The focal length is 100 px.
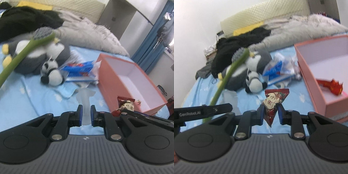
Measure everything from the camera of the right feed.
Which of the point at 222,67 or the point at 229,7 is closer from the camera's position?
the point at 222,67

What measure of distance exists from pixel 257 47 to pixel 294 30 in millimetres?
307

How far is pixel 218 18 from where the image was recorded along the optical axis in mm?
1639

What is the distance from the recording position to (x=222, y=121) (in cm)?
8.0

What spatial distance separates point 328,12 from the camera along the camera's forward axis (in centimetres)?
122.0

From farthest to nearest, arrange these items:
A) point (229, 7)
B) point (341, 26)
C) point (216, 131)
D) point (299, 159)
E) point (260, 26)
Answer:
1. point (229, 7)
2. point (260, 26)
3. point (341, 26)
4. point (216, 131)
5. point (299, 159)

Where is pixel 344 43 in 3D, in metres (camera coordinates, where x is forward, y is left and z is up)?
(0.330, -0.415, 0.217)

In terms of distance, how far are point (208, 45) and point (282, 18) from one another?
1644 mm

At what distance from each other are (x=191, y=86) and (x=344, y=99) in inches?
71.37

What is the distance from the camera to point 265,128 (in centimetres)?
28.5

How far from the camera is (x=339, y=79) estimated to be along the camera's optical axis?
295 millimetres

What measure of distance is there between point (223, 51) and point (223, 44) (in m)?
0.111

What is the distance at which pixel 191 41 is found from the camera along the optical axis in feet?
4.642

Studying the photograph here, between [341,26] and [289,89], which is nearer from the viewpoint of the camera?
[289,89]

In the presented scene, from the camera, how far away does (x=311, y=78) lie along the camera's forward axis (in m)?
0.228

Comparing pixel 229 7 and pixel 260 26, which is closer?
pixel 260 26

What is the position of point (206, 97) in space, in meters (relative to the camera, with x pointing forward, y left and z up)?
(0.591, 0.367, -0.073)

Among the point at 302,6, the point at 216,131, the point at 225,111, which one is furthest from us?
the point at 302,6

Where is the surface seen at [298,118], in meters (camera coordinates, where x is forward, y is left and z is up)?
(0.080, -0.032, -0.028)

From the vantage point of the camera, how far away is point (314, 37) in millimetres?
574

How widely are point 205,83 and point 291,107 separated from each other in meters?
0.743

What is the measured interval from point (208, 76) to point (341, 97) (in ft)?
3.310

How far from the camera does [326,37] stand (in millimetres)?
557
